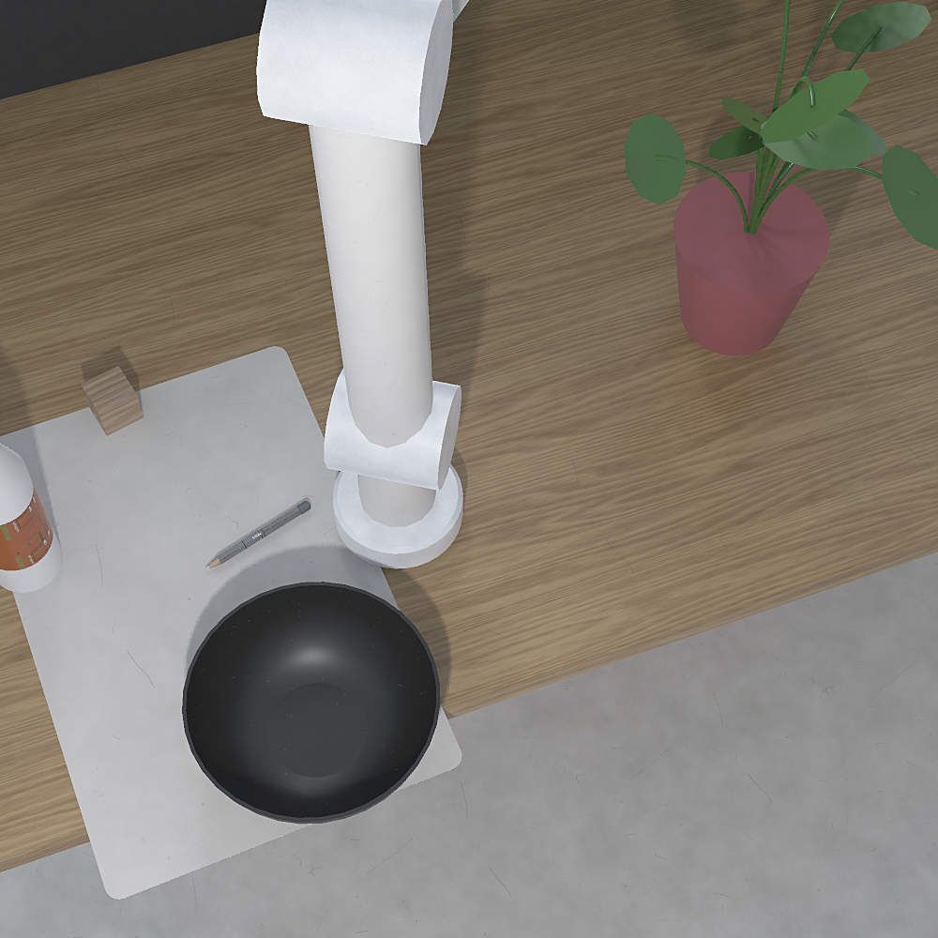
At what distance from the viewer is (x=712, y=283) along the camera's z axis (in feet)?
4.655

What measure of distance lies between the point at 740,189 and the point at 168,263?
53.3cm

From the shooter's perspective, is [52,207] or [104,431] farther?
[52,207]

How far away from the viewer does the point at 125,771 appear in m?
1.319

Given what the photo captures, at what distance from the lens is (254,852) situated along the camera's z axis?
2.103 meters

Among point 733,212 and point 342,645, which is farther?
point 733,212

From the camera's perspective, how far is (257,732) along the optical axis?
4.366 ft

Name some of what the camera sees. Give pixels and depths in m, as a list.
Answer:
- pencil (260,534): 1.419 m

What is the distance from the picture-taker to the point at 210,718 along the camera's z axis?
1.306m

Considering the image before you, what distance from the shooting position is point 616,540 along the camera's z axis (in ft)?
4.685

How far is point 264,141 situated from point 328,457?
1.582 ft

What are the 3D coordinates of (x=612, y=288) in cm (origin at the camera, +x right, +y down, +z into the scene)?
(13.4, -16.8, 156.4)

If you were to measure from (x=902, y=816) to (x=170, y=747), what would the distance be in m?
1.147

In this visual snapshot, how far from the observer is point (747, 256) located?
4.699ft

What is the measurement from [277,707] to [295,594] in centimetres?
9.4

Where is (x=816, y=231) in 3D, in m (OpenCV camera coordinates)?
(0.300, -0.205, 1.447)

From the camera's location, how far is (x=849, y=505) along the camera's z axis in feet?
4.749

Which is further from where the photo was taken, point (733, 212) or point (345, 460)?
point (733, 212)
